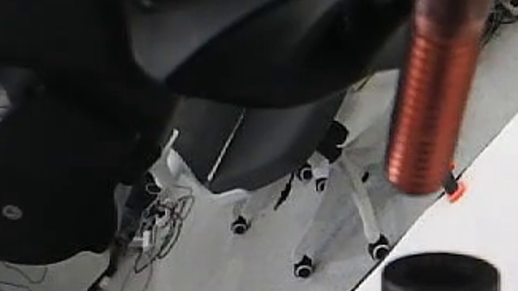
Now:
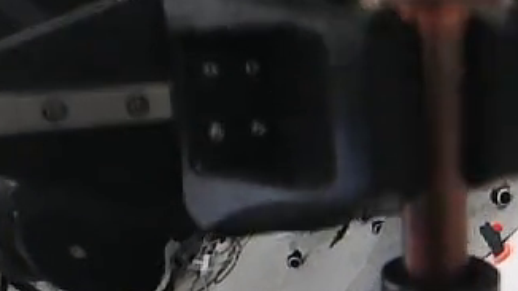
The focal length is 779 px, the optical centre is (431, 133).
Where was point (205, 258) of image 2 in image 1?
[146, 234]
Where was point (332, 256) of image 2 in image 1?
[278, 219]
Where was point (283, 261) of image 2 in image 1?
[228, 229]
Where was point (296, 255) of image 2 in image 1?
[240, 221]
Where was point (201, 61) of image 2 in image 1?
moved
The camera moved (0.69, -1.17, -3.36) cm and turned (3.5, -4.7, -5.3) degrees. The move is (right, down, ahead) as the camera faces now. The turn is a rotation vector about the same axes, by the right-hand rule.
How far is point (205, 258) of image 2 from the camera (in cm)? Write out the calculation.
Same point in image 1: (146, 234)
Lens distortion: small
Corrected for the turn = (146, 234) rotated by (-3.5, 4.7, 5.3) degrees = (204, 256)
Shift in y = 256 - 258 = -2 px, too small to triangulate
Depth ≈ 422.6 cm
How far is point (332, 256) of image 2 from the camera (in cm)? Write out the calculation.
Same point in image 1: (278, 219)
Lens distortion: small
Corrected for the turn = (278, 219) rotated by (-3.5, 4.7, 5.3) degrees = (333, 255)
Shift in x = 333 - 332 = 1 px, too small to triangulate
Depth ≈ 305.3 cm
